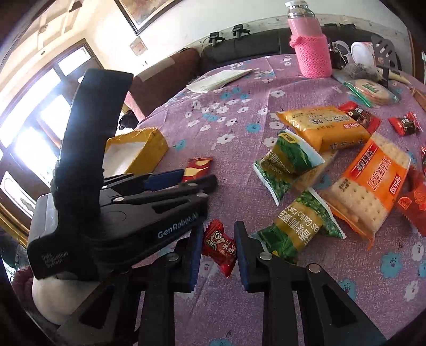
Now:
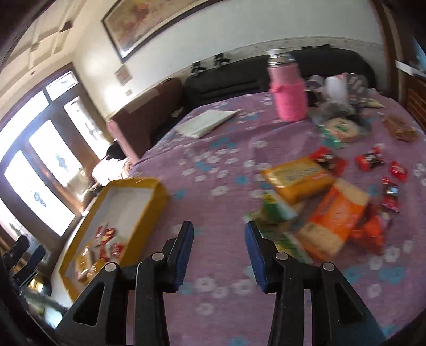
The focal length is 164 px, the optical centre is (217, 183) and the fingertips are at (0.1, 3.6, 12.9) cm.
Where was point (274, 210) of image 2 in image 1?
[296, 152]
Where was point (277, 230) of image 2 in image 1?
[296, 184]
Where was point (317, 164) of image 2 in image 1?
[347, 115]
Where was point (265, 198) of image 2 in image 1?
[283, 136]
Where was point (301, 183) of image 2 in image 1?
[330, 128]
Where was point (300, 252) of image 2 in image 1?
[329, 219]
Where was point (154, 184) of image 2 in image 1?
[151, 134]
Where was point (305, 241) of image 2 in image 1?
[335, 204]
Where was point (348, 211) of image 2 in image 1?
[391, 171]
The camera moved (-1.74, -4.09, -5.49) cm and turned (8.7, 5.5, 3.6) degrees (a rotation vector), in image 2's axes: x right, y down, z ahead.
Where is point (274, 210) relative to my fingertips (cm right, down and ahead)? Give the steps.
Same point in image 1: (296, 152)
Lens distortion: too large to triangulate
Depth by eye ~ 17.7 cm
Right of the camera ~ 6.5 cm
Down from the camera ~ 3.1 cm
From the fingertips = (right, down, depth) - fingertips = (6.5, 3.1, 17.7) - (0.1, 3.6, 12.9) = (6.4, -0.5, 4.8) cm
Between the fingers? no
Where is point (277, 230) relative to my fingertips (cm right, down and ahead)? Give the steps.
Same point in image 1: (296, 184)
Lens distortion: too large to triangulate
Depth by eye ~ 19.1 cm
Right of the camera ~ 7.6 cm
Down from the camera ~ 5.9 cm
From the fingertips = (right, down, depth) - fingertips = (7.6, 5.9, 19.1) - (0.1, 3.6, 12.9) = (7.5, 2.3, 6.2) cm
Between the fingers? no
